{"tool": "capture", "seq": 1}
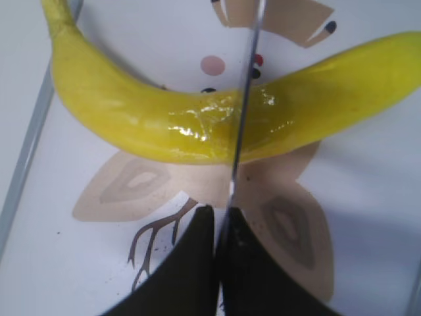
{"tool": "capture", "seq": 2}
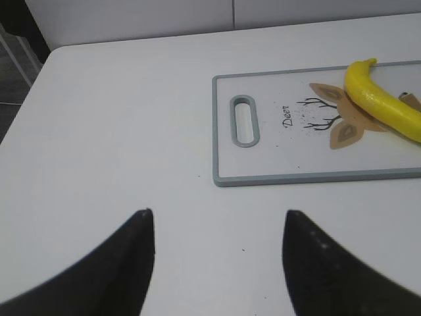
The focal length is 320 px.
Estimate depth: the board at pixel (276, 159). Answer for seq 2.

0.431 m

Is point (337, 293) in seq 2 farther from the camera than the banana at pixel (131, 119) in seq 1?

nope

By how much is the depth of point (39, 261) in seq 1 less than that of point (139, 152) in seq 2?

0.289 m

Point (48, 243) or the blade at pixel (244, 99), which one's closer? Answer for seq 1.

the blade at pixel (244, 99)

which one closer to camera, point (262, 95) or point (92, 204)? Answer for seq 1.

point (262, 95)

